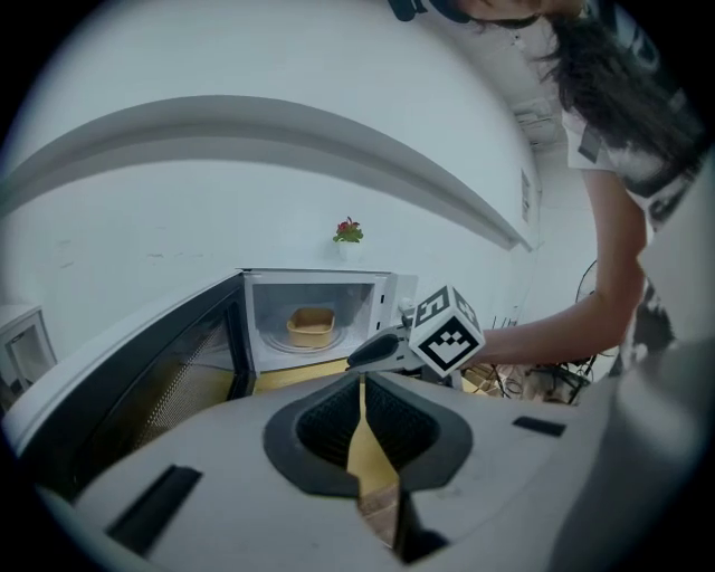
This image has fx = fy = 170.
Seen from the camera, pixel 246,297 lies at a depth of 28cm.
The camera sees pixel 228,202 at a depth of 46cm.
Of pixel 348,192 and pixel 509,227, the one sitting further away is pixel 509,227.
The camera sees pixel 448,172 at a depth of 67cm.
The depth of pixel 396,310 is 45cm.
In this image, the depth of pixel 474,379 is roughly 131cm.
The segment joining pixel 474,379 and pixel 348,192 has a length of 185cm.
